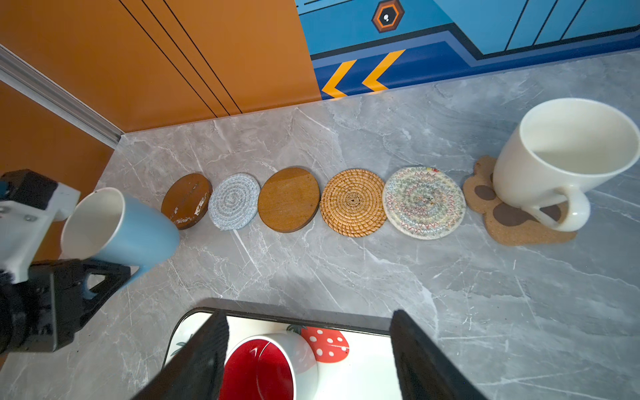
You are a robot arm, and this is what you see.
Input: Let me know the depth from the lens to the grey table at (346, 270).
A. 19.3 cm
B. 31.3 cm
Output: B
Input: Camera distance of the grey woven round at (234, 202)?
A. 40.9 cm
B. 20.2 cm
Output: A
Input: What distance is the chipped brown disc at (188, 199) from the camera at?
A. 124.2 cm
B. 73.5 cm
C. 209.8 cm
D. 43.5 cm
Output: D
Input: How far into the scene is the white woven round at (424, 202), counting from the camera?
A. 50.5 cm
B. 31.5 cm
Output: B
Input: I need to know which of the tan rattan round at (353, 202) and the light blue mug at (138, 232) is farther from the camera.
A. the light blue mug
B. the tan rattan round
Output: B
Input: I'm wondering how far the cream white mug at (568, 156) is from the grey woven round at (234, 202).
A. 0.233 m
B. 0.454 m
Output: B
